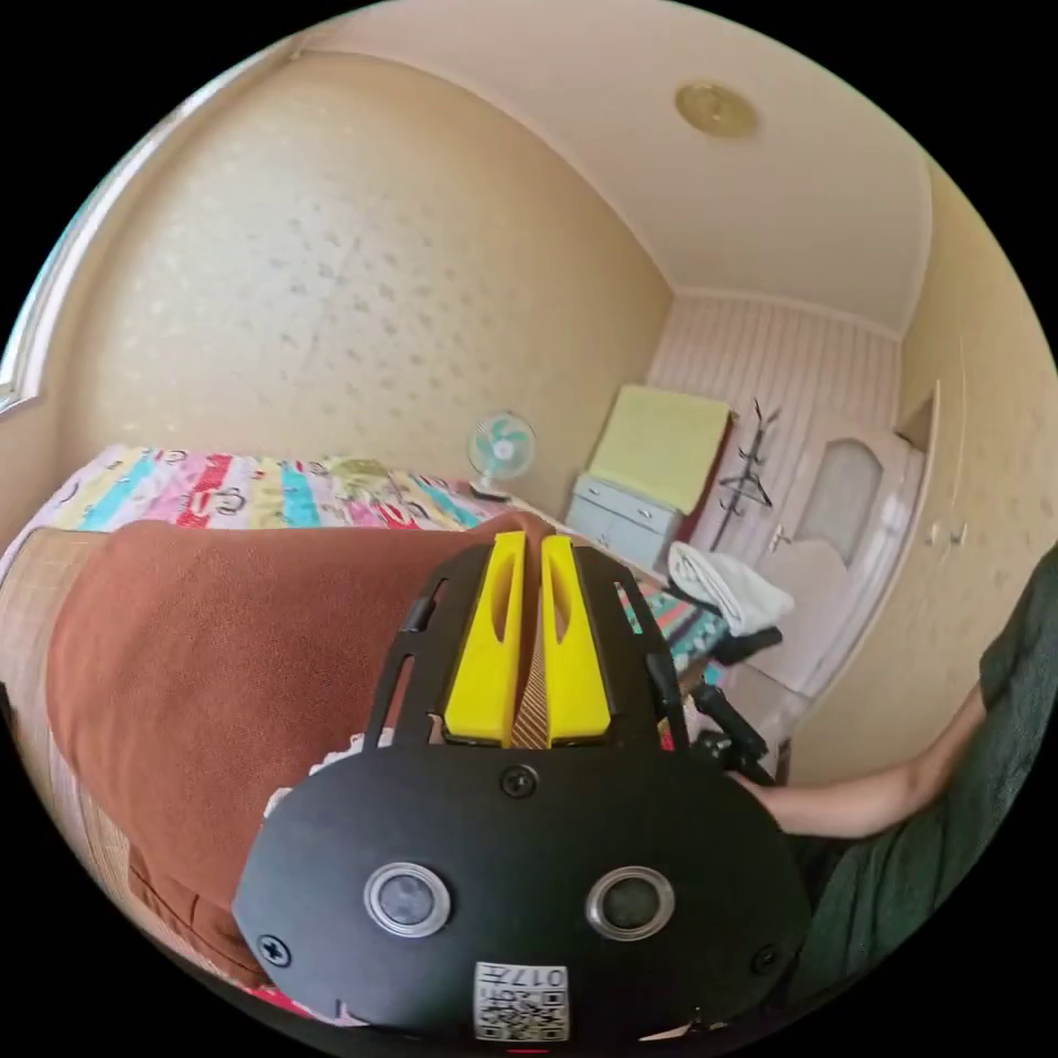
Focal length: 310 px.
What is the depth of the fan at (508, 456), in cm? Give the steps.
Real span ≈ 42.6 cm
Edge pixels: (468, 456), (533, 456)
Apparent span = 533 - 468 = 65 px
Depth = focal length × real span / apparent span = 310 × 42.6 / 65 = 203.2 cm
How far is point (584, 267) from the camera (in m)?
2.024
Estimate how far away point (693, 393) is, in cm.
276.6
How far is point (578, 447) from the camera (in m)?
2.939
